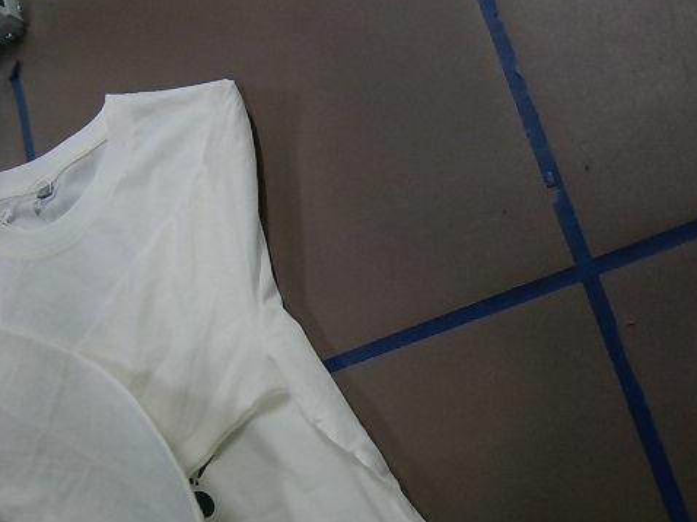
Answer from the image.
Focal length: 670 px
What is the distance between the camera and point 544,427?
Answer: About 0.382 meters
What's the distance between point 94,190 and point 544,427?
Answer: About 0.399 meters
Would you say point 255,41 sits under 0.93 meters away from the camera? Write 1 for yes and 0 for no.
Answer: 1
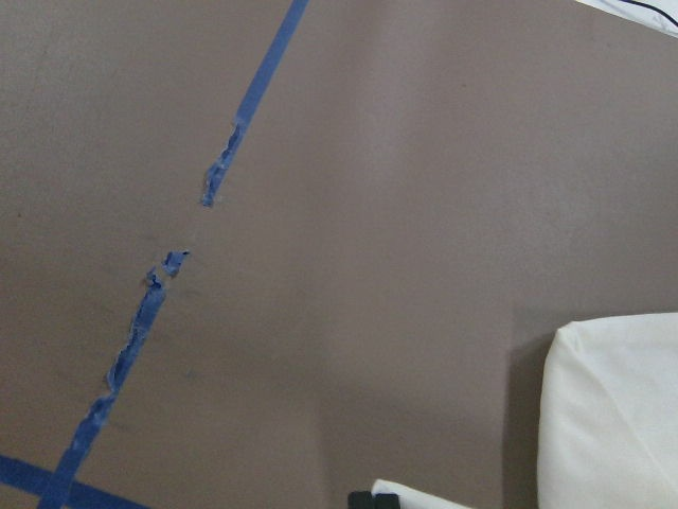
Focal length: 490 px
What is the distance between the camera and point 468,332?
Answer: About 0.260 meters
What's the distance between point 538,386 and point 523,105?
Answer: About 0.181 meters
Would you say point 523,105 sits under 0.2 meters away from the camera? Write 1 for yes and 0 for no.
Answer: 0
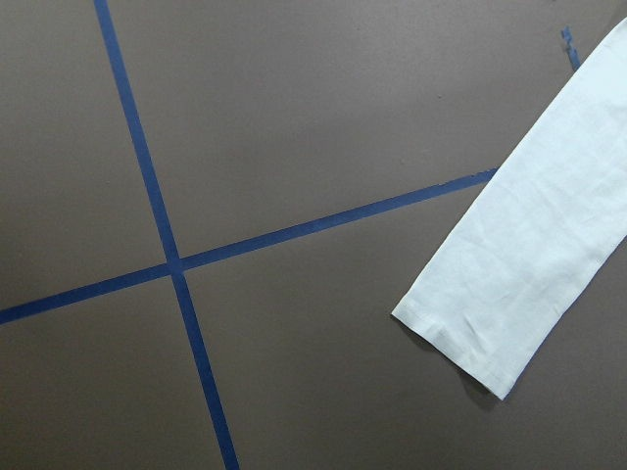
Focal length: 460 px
What is the distance between the camera and point 269,91?
Answer: About 0.382 meters
What's the distance between point 404,334 and point 16,346?
Answer: About 0.299 meters
Would you say point 91,196 sits under 0.61 meters away from the camera? Write 1 for yes and 0 for no.
Answer: 1
